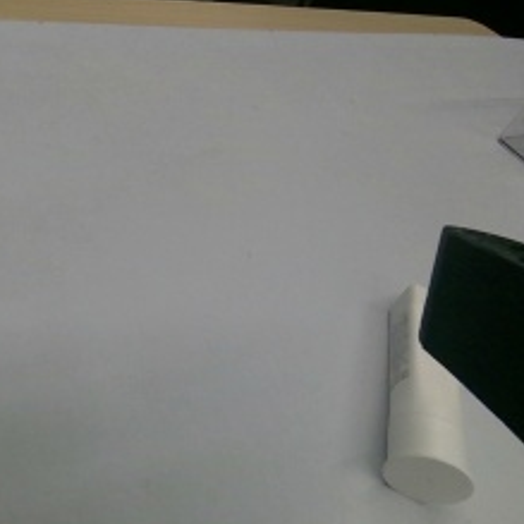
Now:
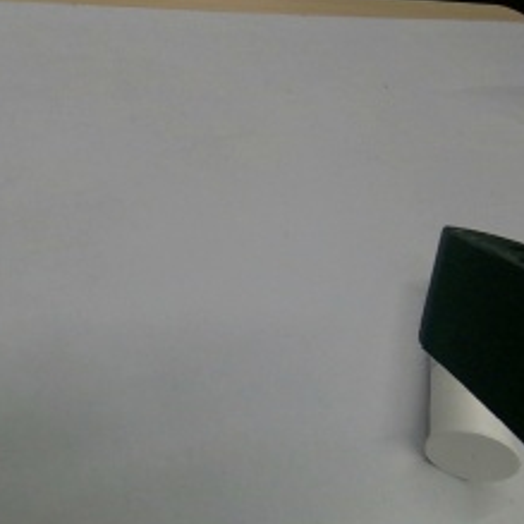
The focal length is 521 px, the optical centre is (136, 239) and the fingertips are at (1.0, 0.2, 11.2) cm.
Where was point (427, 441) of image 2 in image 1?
[384, 465]
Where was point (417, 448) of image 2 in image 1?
[376, 472]
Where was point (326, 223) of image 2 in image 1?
[295, 239]
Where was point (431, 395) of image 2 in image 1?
[390, 418]
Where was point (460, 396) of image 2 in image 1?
[416, 418]
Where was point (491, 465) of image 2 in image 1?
[447, 488]
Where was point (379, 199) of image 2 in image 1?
[347, 214]
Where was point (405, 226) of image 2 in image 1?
[373, 240]
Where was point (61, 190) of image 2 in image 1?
[27, 209]
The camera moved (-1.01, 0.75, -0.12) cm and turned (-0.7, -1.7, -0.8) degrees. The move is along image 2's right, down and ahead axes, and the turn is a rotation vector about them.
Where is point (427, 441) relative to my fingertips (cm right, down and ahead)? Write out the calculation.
Same point in image 1: (384, 465)
Lens distortion: small
Corrected for the turn = (384, 465) rotated by (0.7, 1.7, 0.8) degrees = (399, 464)
Shift in x = 399 - 427 = -28 px
Pixels from centre = 399 - 136 = 263 px
Depth = (focal length * move right - pixels from centre * move ahead) / shift = (521 * (-1.01) - 263 * (-0.12)) / (-28) = (-526.21 - (-31.56)) / (-28) = -494.65 / (-28) = 17.7 cm
Right of the camera = (x - centre x) * depth / focal length = (427 - 136) * 17.7 / 521 = 9.9 cm
Down from the camera = (y - centre y) * depth / focal length = (441 - 239) * 17.7 / 521 = 6.9 cm
From the fingertips = (right, down, depth) - fingertips = (9.9, 6.9, 17.7) - (1.0, 0.2, 11.2) = (8.9, 6.7, 6.5) cm
Between the fingers? no
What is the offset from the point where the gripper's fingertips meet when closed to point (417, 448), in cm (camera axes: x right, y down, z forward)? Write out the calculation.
Same point in image 1: (376, 472)
Lens distortion: small
Corrected for the turn = (376, 472) rotated by (0.7, 1.7, 0.8) degrees = (390, 471)
Shift in x = 390 - 417 = -27 px
Pixels from centre = 390 - 136 = 254 px
Depth = (focal length * move right - pixels from centre * move ahead) / shift = (521 * (-1.01) - 254 * (-0.12)) / (-27) = (-526.21 - (-30.48)) / (-27) = -495.73 / (-27) = 18.4 cm
Right of the camera = (x - centre x) * depth / focal length = (417 - 136) * 18.4 / 521 = 9.9 cm
Down from the camera = (y - centre y) * depth / focal length = (448 - 239) * 18.4 / 521 = 7.4 cm
From the fingertips = (right, down, depth) - fingertips = (9.9, 7.4, 18.4) - (1.0, 0.2, 11.2) = (8.9, 7.2, 7.2) cm
Between the fingers? no
